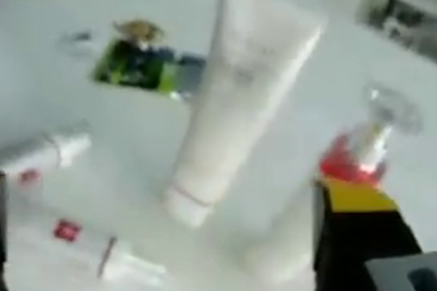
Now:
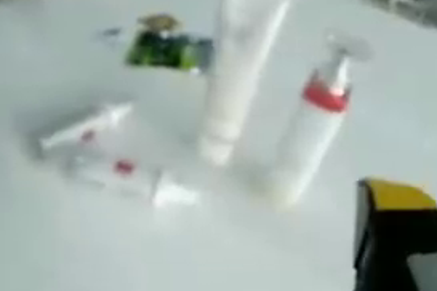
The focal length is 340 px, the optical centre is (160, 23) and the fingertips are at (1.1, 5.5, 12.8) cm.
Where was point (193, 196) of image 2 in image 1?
[155, 275]
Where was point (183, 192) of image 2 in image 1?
[142, 268]
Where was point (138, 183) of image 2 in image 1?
[84, 251]
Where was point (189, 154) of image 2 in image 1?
[156, 209]
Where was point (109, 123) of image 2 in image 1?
[58, 162]
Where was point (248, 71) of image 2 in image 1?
[246, 110]
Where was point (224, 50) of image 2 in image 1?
[217, 76]
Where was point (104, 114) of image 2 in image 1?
[54, 148]
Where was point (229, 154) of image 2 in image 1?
[206, 218]
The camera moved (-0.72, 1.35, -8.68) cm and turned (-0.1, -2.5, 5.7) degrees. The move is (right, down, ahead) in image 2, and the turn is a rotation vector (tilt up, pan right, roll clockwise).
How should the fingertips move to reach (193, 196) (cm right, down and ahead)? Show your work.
Match in image 1: (155, 275)
Lens distortion: too large to triangulate
Estimated depth ≈ 26.1 cm
Right of the camera ≈ 2.8 cm
Down from the camera ≈ 14.7 cm
Offset = (right, down, depth) - fingertips = (2.8, 14.7, 26.1) - (1.1, 5.5, 12.8) = (1.7, 9.2, 13.3) cm
Between the fingers? no
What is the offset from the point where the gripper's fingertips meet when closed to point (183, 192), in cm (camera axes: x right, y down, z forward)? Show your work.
Match in image 1: (142, 268)
Lens distortion: too large to triangulate
Estimated depth ≈ 25.8 cm
Right of the camera ≈ 1.9 cm
Down from the camera ≈ 14.1 cm
Offset = (right, down, depth) - fingertips = (1.9, 14.1, 25.8) - (1.1, 5.5, 12.8) = (0.8, 8.6, 13.0) cm
Between the fingers? no
